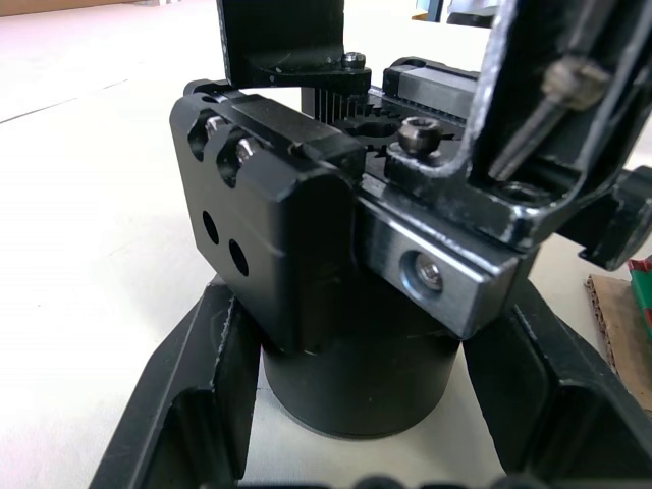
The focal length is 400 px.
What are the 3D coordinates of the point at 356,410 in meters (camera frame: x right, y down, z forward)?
(0.006, 0.033, 0.079)

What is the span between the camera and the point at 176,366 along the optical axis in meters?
0.060

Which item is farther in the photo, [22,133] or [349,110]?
[22,133]

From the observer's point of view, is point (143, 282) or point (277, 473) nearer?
point (277, 473)

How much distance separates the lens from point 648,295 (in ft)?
0.376

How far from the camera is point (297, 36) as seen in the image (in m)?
0.077

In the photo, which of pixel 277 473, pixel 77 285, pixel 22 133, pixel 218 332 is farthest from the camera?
pixel 22 133

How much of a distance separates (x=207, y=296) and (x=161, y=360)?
0.013 meters

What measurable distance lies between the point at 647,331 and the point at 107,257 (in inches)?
6.33

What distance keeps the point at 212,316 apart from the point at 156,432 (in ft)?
0.064

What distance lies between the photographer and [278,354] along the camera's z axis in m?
0.080

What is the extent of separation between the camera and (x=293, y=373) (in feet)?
0.262

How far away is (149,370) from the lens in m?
0.062

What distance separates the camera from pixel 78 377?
9.2 centimetres

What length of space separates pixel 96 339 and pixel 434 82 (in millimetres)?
99

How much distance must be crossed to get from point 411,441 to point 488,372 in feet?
0.092

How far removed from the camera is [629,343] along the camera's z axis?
4.26 inches

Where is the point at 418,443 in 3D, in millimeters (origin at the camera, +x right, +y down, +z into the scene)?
(21, 45, 89)

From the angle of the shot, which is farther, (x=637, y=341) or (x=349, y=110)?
(x=637, y=341)

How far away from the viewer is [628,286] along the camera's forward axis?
12.5cm

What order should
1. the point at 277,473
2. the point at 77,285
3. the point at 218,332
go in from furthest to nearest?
the point at 77,285, the point at 277,473, the point at 218,332

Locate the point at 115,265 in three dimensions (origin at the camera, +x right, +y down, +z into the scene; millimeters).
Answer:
(-65, 7, 122)
